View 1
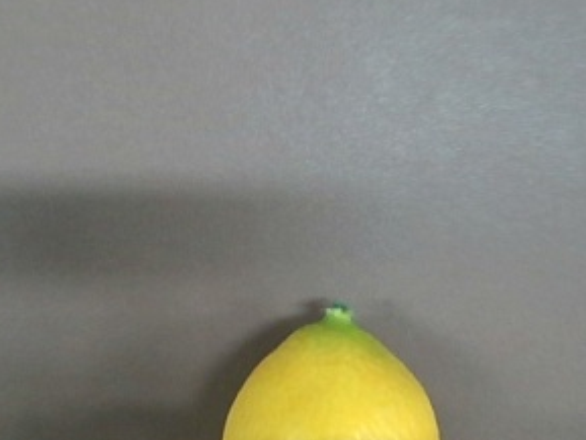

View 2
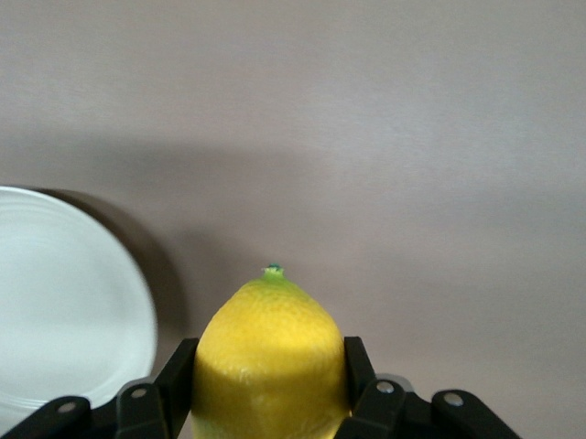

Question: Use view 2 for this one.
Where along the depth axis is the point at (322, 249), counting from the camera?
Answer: 268 mm

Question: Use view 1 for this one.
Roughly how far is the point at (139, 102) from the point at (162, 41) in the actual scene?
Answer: 20 mm

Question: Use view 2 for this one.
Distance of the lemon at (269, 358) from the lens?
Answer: 115 mm

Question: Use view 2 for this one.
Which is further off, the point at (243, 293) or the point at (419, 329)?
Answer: The point at (419, 329)

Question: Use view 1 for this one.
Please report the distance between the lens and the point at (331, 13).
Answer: 246 mm

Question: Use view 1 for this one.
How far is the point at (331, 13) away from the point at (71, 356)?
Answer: 137 mm

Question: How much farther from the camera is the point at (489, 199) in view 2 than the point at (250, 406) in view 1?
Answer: 50 mm

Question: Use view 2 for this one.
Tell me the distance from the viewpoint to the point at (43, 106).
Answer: 243 mm

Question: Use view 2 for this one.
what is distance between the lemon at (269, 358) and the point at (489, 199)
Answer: 222 mm

